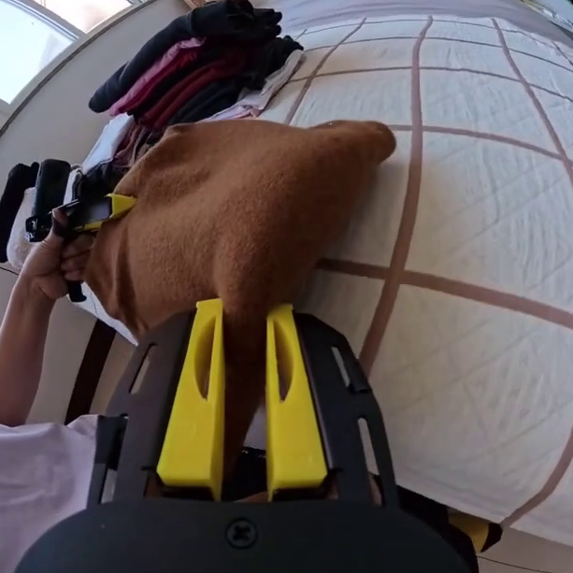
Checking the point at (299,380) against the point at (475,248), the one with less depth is the point at (299,380).
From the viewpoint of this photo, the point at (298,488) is 53 millimeters away.
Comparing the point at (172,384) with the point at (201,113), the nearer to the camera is the point at (172,384).
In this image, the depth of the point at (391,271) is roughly 186 millimeters.
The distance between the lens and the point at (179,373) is 76 millimeters.
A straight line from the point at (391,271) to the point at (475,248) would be 67 millimeters long.
